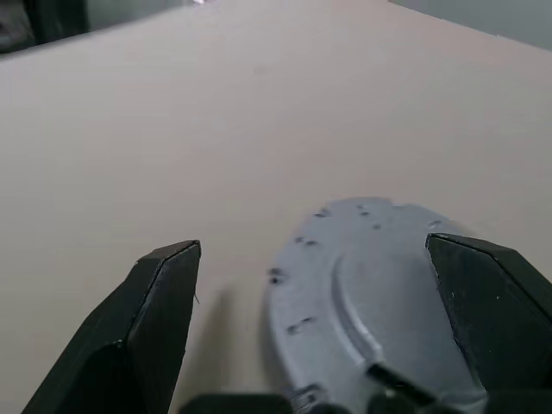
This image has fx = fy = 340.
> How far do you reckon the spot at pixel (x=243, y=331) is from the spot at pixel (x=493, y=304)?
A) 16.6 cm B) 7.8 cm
B
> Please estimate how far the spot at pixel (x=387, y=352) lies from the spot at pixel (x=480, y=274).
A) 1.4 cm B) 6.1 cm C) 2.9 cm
C
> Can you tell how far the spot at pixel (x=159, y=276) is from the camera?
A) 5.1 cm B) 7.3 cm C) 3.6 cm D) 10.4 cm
B
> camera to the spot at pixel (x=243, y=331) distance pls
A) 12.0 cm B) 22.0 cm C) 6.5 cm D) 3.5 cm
A
